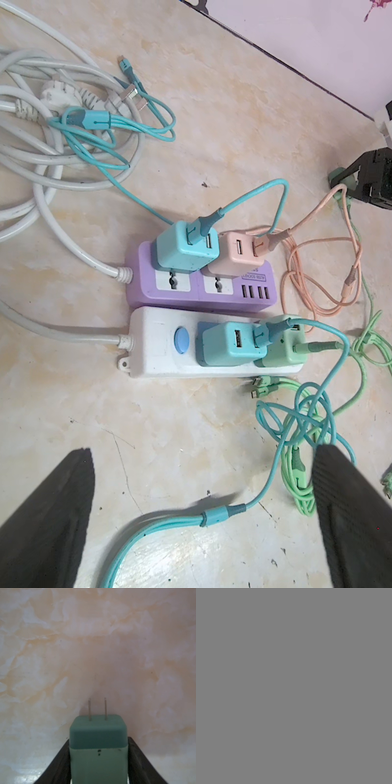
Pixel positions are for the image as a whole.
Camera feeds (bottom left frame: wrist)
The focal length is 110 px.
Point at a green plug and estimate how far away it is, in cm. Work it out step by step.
Location: (97, 737)
Endpoints: (69, 741), (127, 741)
Size in pixels = 127 - 69 = 58 px
Actual size ≈ 3.9 cm
Distance = focal length · actual size / size in pixels = 110 · 3.9 / 58 = 7.4 cm
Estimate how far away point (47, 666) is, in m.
0.101
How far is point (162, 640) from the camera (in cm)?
10.2
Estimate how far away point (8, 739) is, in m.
0.101
